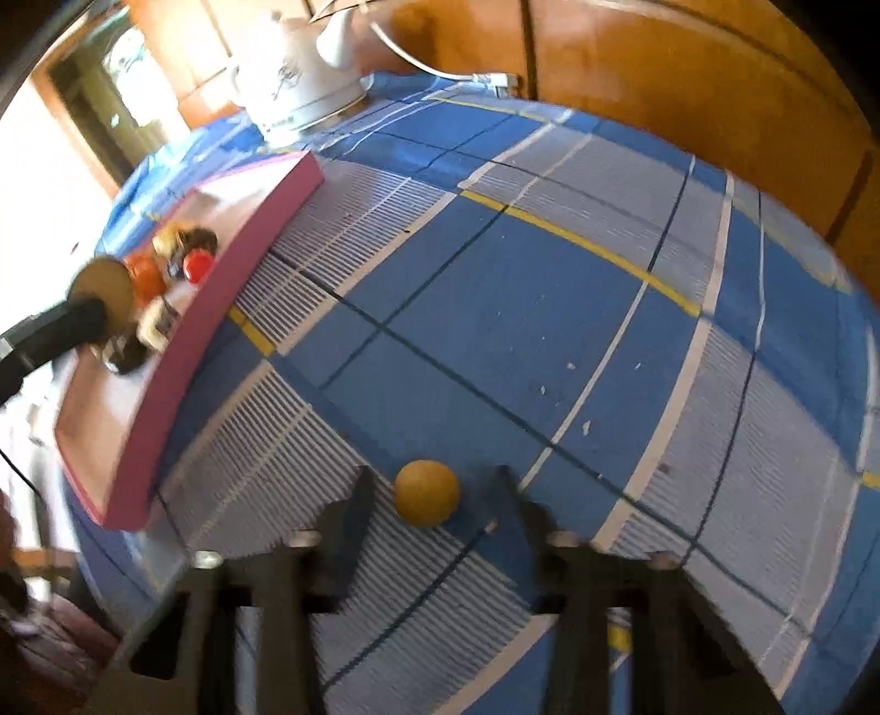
will need to grip the small round yellow fruit @ (x=426, y=487), how wide is it
Give it in cm. Leave out the unit. Answer: 2.2
Tell me how far into the scene the small round yellow fruit @ (x=426, y=487) sits, measured from the camera. Give it in cm. Leave out the unit. Answer: 10.9
